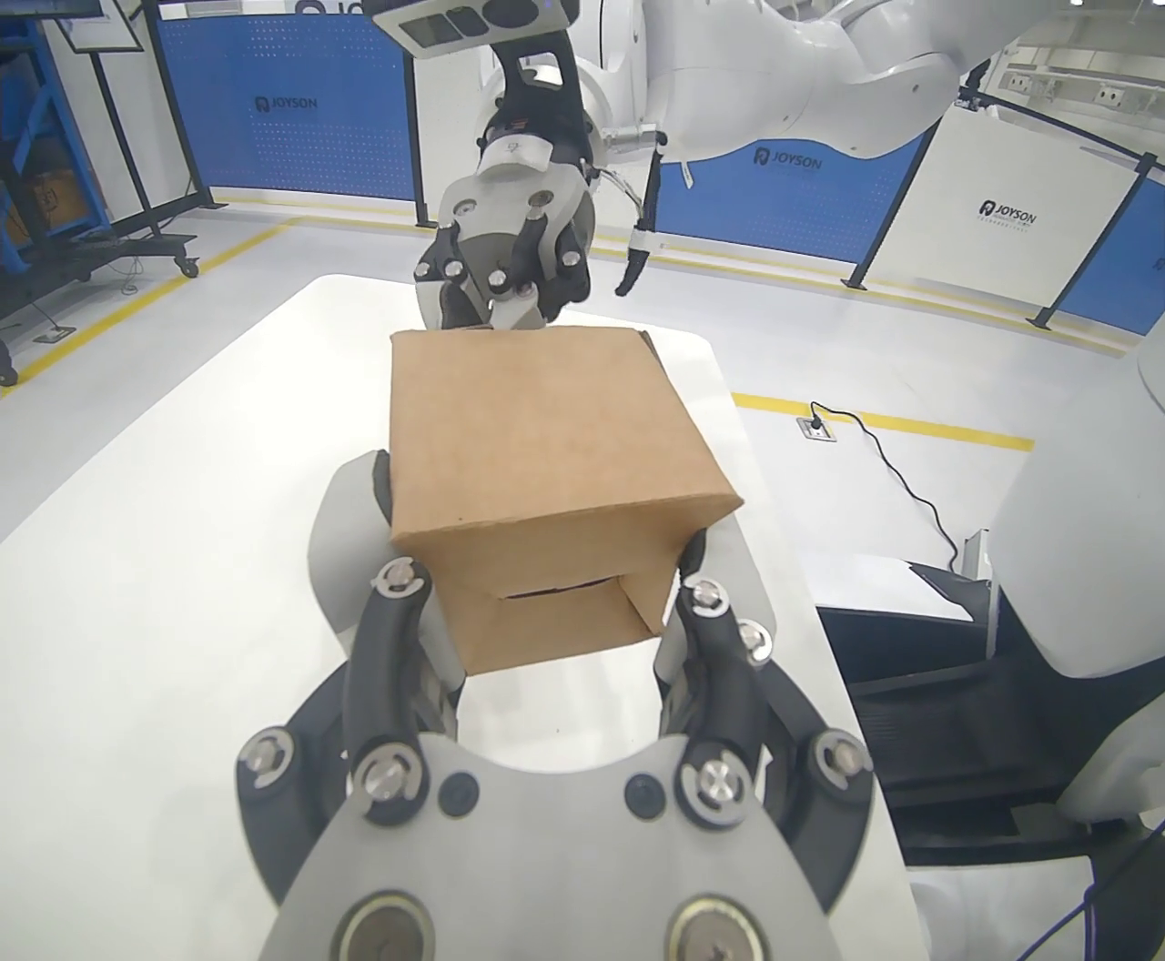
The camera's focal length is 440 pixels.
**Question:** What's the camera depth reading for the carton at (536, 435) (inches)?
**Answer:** 4.2 in

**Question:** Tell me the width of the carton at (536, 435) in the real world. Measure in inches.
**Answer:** 3.0 in

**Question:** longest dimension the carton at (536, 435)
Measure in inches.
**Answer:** 4.3 in

